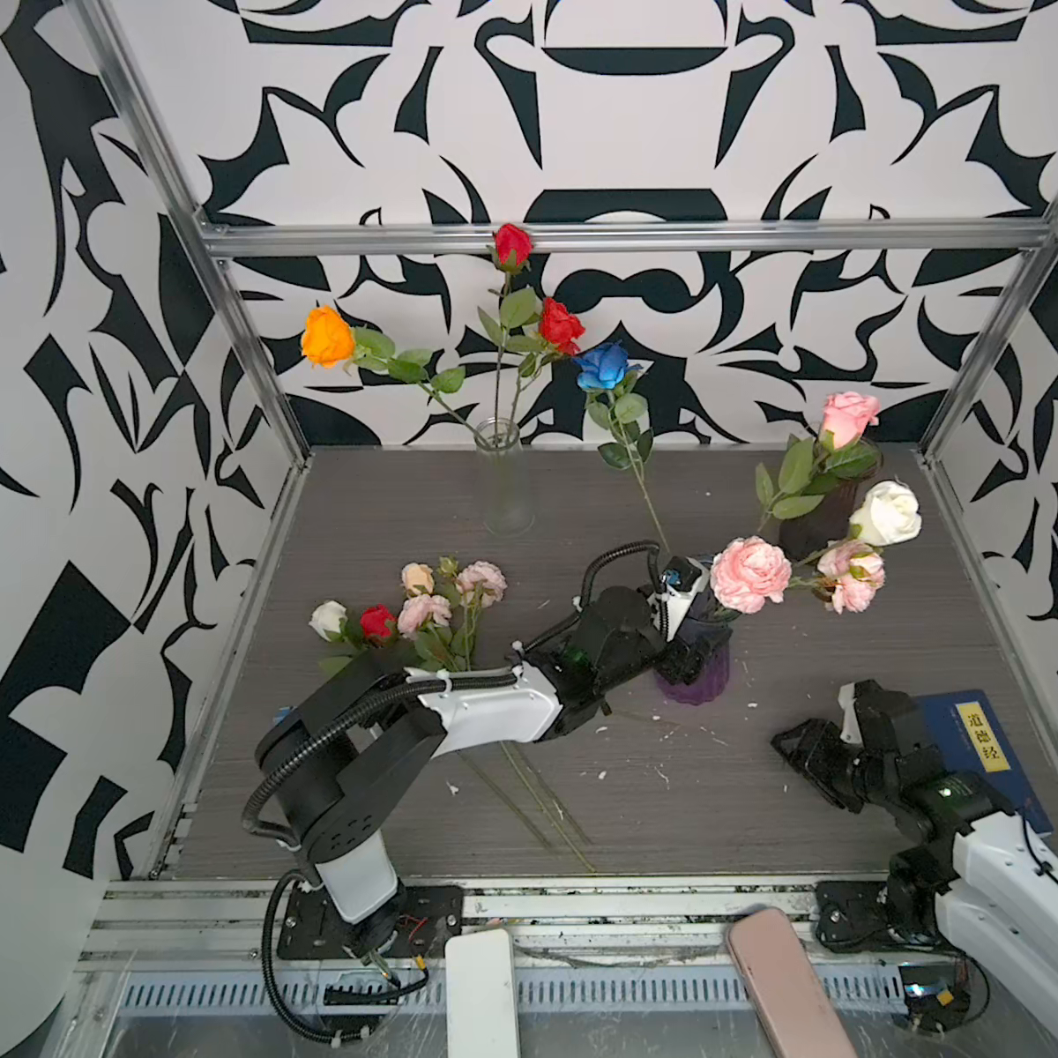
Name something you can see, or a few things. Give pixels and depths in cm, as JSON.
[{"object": "clear glass vase", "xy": [508, 495], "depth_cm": 111.2}, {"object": "orange artificial rose", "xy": [331, 339], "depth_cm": 77.4}, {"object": "small white artificial rose", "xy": [330, 619], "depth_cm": 96.7}, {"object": "large red artificial rose", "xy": [561, 331], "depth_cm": 93.8}, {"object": "small red artificial rose", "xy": [513, 245], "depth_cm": 90.5}, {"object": "pink phone-like device", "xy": [792, 1002], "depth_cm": 68.1}]
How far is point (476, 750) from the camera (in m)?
0.887
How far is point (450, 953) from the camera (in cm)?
68.4
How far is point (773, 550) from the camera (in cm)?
67.9
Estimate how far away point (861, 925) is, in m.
0.745
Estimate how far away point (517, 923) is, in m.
0.766
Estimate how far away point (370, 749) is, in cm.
46.5
